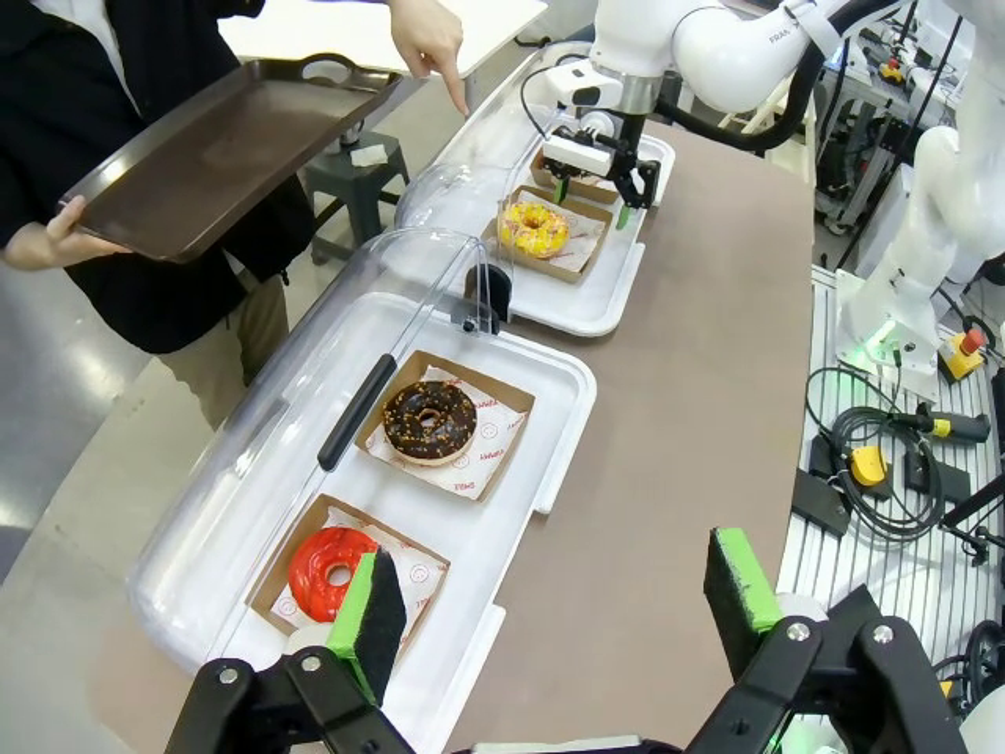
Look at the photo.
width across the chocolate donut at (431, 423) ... 9.1 centimetres
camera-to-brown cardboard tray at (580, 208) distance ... 77.8 centimetres
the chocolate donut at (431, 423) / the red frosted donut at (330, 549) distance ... 16.0 centimetres
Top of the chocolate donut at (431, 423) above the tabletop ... 3.7 centimetres
